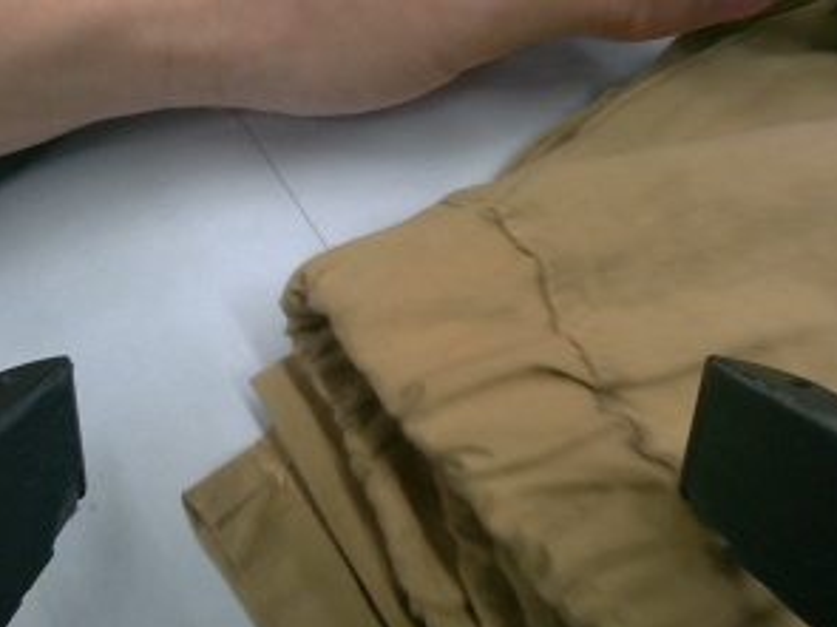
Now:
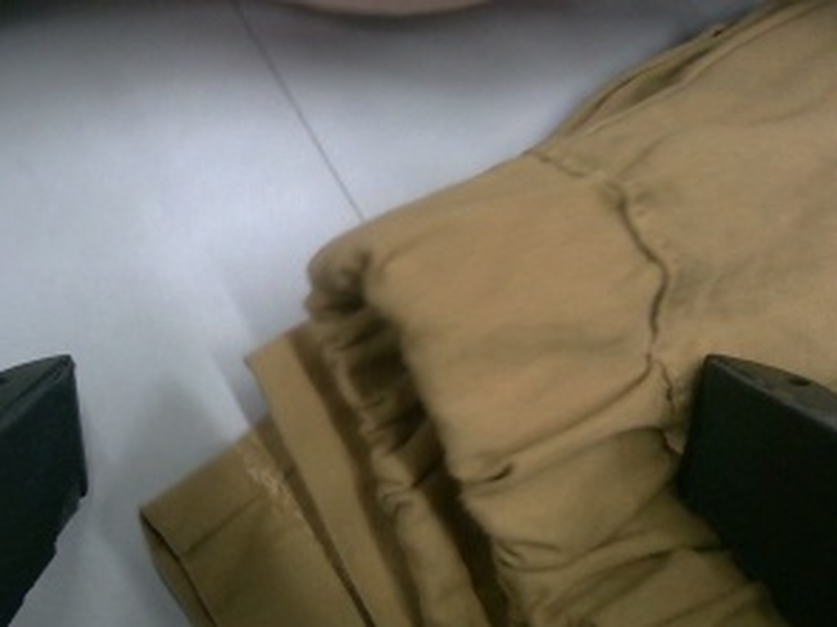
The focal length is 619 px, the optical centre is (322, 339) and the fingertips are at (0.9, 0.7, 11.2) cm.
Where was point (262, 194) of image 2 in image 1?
[265, 257]
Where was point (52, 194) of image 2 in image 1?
[111, 271]
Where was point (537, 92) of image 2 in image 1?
[480, 154]
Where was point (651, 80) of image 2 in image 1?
[561, 137]
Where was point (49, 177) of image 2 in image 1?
[109, 259]
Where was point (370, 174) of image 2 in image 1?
[346, 233]
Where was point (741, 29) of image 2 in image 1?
[626, 91]
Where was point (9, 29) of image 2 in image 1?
[77, 155]
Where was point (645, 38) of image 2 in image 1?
[569, 99]
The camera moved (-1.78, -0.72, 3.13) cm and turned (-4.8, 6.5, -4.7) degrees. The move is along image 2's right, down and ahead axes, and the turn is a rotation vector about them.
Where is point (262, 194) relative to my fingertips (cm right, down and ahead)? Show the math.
Same point in image 1: (265, 257)
Lens distortion: small
With the camera's turn undone = (265, 257) rotated by (4.8, -6.5, 4.7) degrees = (201, 194)
Parallax in x = 201 - 262 = -61 px
Pixels from centre = 201 - 322 = -121 px
Depth = (focal length * move right - pixels from centre * move ahead) / parallax = (619 * (-1.78) - (-121) * 3.13) / (-61) = (-1101.82 - (-378.73)) / (-61) = -723.09 / (-61) = 11.9 cm
Right of the camera = (x - centre x) * depth / focal length = (262 - 322) * 11.9 / 619 = -1.2 cm
Down from the camera = (y - centre y) * depth / focal length = (194 - 339) * 11.9 / 619 = -2.8 cm
From the fingertips = (right, down, depth) - fingertips = (-1.2, -2.8, 11.9) - (0.9, 0.7, 11.2) = (-2.1, -3.5, 0.7) cm
Would the fingertips close on that exact spot? no
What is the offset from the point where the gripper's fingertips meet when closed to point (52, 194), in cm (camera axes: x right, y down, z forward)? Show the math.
Same point in image 1: (111, 271)
Lens distortion: small
With the camera's turn undone = (111, 271) rotated by (4.8, -6.5, 4.7) degrees = (34, 192)
Parallax in x = 34 - 52 = -18 px
Pixels from centre = 34 - 322 = -288 px
Depth = (focal length * move right - pixels from centre * move ahead) / parallax = (619 * (-1.78) - (-288) * 3.13) / (-18) = (-1101.82 - (-901.44)) / (-18) = -200.38 / (-18) = 11.1 cm
Right of the camera = (x - centre x) * depth / focal length = (52 - 322) * 11.1 / 619 = -4.8 cm
Down from the camera = (y - centre y) * depth / focal length = (194 - 339) * 11.1 / 619 = -2.6 cm
From the fingertips = (right, down, depth) - fingertips = (-4.8, -2.6, 11.1) - (0.9, 0.7, 11.2) = (-5.7, -3.3, -0.1) cm
Would the fingertips close on that exact spot? no
